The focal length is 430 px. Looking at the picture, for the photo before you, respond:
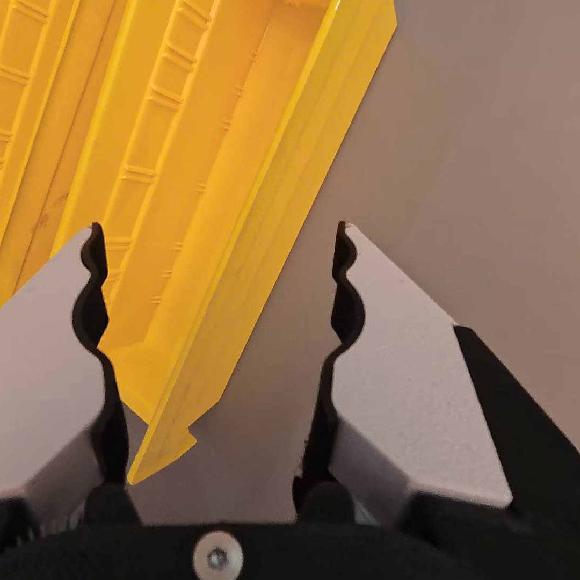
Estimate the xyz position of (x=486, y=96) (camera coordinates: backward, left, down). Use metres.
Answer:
(-0.231, -0.098, -0.100)

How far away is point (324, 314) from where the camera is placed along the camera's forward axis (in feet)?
0.908

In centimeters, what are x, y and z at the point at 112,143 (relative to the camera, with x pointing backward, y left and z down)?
(-20.6, 9.2, -7.6)

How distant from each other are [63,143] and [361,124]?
0.594ft

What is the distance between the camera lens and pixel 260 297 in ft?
0.880

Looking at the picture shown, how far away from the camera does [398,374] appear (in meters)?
0.084

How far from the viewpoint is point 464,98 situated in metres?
0.235

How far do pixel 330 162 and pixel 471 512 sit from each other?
21.7 centimetres

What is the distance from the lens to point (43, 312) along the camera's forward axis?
87 millimetres

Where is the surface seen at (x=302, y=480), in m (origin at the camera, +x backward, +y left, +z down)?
(-0.294, -0.005, 0.121)

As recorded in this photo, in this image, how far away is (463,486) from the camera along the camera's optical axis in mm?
68

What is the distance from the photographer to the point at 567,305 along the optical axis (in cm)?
23.2

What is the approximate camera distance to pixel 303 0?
0.792 ft

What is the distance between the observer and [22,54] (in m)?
0.274
